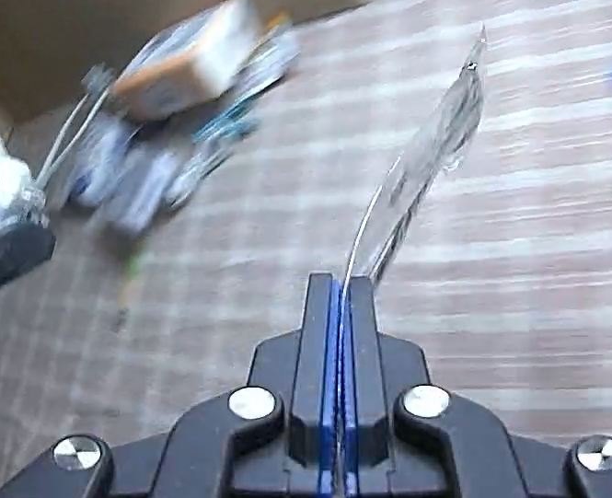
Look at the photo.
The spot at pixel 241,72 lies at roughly 43.9 centimeters from the camera.
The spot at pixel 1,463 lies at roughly 45.7 centimeters from the camera.
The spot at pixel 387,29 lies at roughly 38.7 centimeters from the camera.
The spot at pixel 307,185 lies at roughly 37.4 centimeters from the camera.
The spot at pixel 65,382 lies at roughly 44.3 centimeters from the camera.
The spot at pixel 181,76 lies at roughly 40.9 centimeters from the camera.
